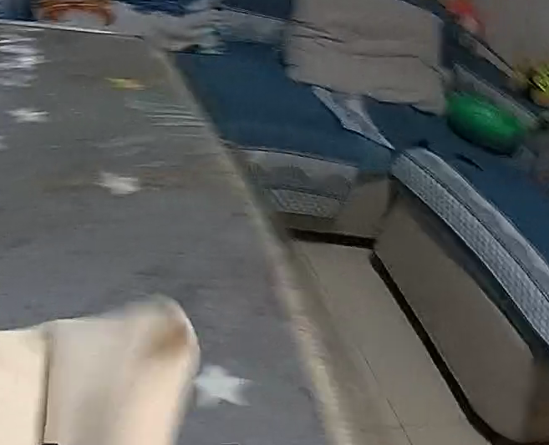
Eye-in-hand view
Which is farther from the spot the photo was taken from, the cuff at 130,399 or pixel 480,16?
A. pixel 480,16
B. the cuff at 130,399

A

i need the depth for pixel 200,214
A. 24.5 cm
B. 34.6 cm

B

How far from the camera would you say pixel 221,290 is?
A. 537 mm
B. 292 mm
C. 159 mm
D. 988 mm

B

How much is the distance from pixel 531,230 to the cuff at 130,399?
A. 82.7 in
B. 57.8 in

B

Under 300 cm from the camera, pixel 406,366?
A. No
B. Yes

B

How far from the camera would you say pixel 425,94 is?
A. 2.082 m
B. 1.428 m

A

